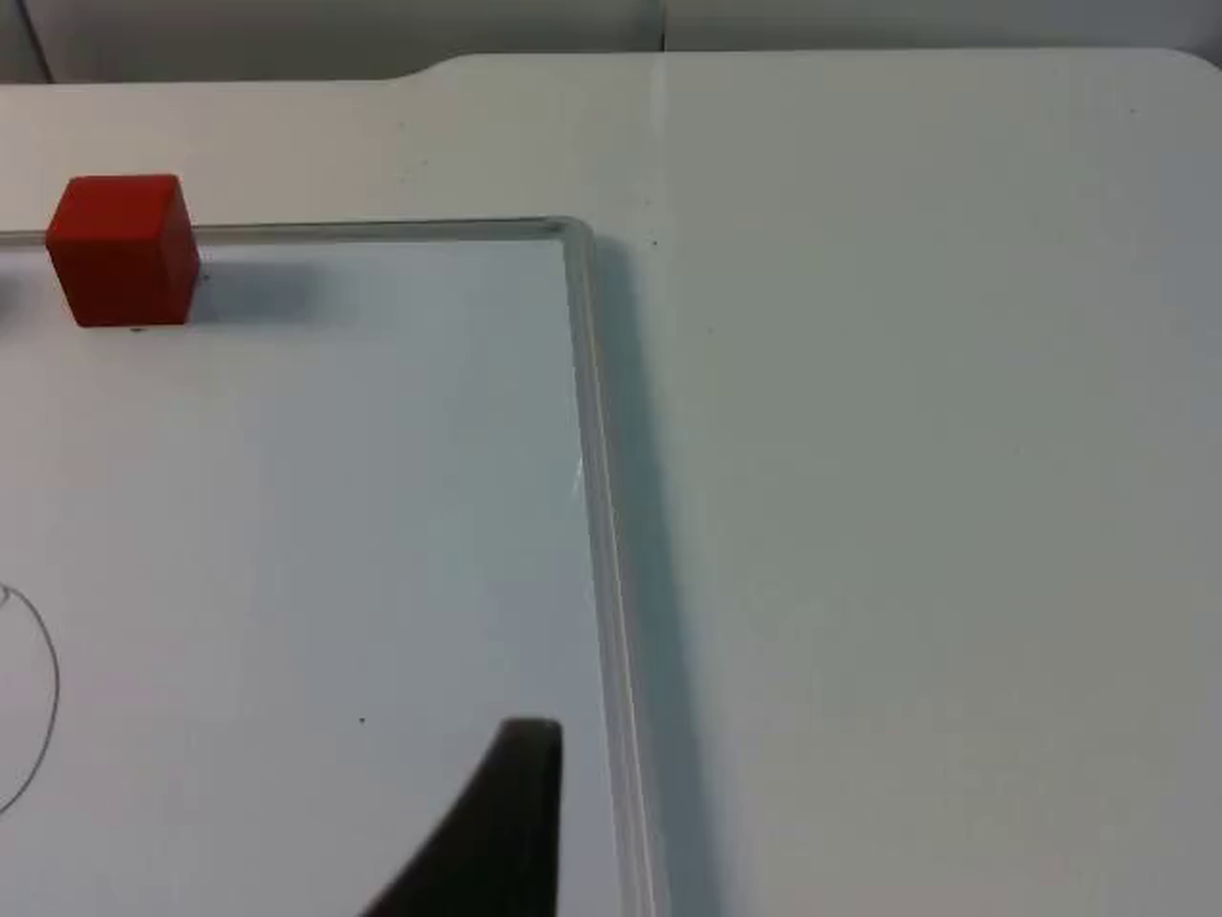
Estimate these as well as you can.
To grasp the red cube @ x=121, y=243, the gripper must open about sixty-four millimetres.
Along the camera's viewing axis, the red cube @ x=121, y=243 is five hundred seven millimetres out.
